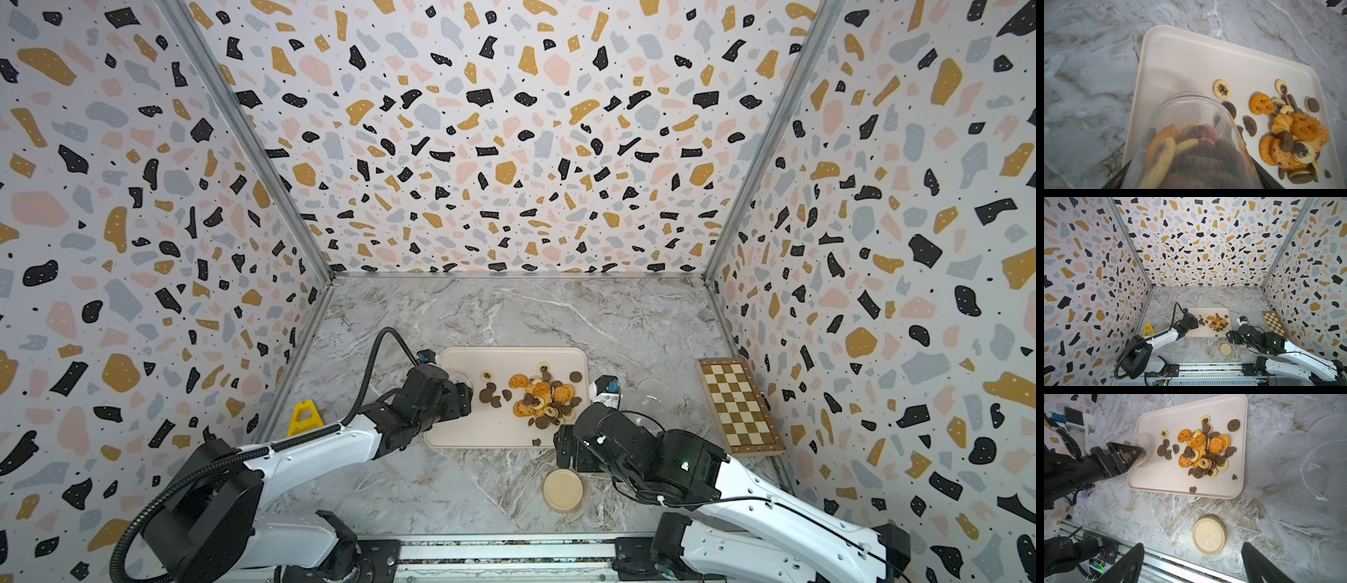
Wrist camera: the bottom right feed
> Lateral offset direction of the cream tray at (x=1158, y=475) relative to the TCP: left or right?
left
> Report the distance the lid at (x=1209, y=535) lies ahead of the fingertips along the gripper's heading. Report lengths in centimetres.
roughly 11.8 cm
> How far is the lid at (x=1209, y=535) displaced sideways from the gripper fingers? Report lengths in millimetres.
right: 37 mm
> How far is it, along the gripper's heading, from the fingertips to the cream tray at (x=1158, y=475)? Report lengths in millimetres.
roughly 264 mm
